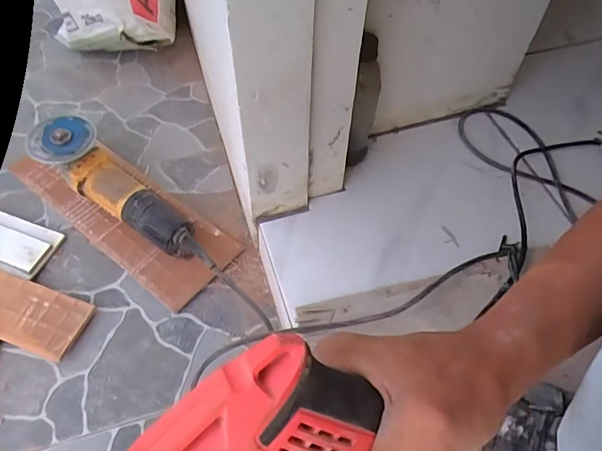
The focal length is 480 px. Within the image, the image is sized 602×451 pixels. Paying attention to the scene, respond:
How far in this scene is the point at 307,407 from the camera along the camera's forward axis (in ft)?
0.602

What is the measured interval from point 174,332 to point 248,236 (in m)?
0.171

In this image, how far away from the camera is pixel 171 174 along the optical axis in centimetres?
77.3

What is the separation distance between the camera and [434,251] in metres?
0.599

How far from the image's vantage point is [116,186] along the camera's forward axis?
0.664m

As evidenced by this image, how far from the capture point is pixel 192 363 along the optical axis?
1.955 ft

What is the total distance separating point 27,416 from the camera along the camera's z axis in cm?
55.9

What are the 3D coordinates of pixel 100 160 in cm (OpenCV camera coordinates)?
(-29.0, -9.4, 68.6)

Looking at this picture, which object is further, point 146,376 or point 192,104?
point 192,104

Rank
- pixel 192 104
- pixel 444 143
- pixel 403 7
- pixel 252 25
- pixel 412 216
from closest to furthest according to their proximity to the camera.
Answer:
pixel 252 25 → pixel 403 7 → pixel 412 216 → pixel 444 143 → pixel 192 104

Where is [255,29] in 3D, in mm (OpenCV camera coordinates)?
(-38, -165, 400)

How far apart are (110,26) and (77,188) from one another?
304 millimetres

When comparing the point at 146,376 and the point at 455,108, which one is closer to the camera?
the point at 146,376

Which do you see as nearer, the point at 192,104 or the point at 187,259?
the point at 187,259

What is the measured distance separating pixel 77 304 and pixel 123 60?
530mm

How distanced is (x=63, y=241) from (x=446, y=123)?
60.5 cm

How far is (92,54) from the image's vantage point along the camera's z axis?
0.940 metres

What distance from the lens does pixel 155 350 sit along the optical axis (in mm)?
600

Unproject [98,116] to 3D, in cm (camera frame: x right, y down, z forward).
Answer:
(-36.2, -19.5, 85.1)

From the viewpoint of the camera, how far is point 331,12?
1.413ft

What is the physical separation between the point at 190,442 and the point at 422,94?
2.019 feet

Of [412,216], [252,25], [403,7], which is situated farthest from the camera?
[412,216]

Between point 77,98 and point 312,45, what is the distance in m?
0.577
